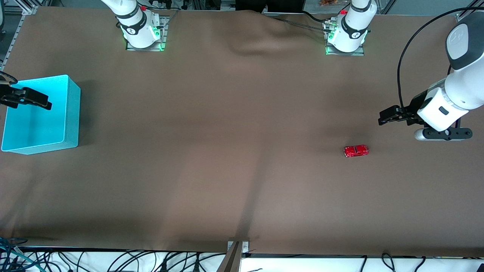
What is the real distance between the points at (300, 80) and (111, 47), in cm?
96.6
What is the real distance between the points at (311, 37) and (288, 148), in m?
0.61
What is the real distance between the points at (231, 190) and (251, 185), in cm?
8.7
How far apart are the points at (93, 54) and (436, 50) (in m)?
1.74
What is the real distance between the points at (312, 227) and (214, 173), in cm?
45.5
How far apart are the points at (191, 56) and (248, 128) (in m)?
0.48
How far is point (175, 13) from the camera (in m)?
1.32
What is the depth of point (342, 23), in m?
1.16
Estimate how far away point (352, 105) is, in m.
1.15
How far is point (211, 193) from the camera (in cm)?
102.7
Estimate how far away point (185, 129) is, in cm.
112.0
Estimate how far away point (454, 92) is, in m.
0.51
